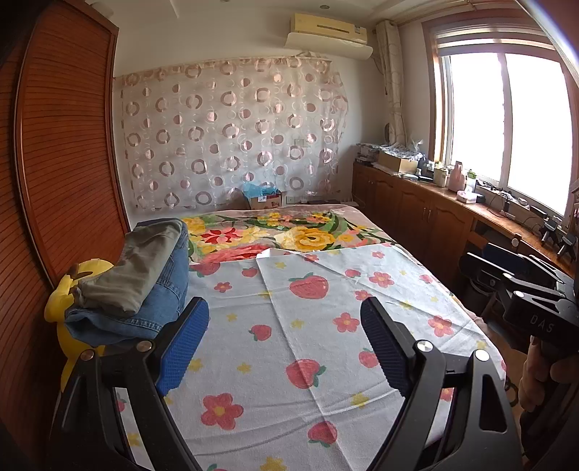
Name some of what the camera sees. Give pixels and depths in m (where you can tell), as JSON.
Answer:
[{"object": "bed", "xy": [427, 279], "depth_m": 0.454}, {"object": "wall air conditioner", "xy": [327, 34]}]

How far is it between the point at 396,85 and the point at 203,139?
1.999 metres

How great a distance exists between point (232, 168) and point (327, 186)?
102.6 centimetres

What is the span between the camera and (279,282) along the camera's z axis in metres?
0.464

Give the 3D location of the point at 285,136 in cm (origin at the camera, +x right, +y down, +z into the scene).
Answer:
(1.1, -109.4, 203.5)

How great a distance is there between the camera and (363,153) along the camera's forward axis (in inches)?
86.04

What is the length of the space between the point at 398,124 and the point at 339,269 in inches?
83.55

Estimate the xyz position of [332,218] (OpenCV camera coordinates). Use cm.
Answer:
(33.3, -20.0, 153.9)

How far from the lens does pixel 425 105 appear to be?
5.023ft

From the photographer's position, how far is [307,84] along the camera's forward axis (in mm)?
1801

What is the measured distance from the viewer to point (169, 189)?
6.460 ft

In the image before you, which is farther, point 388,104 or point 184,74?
point 388,104

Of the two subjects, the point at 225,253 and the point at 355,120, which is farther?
the point at 355,120

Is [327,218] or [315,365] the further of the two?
[327,218]

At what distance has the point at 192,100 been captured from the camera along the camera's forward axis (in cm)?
163.1

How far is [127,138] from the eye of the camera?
158.2 centimetres

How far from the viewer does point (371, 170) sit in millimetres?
2059

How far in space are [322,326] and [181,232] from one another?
0.305 m
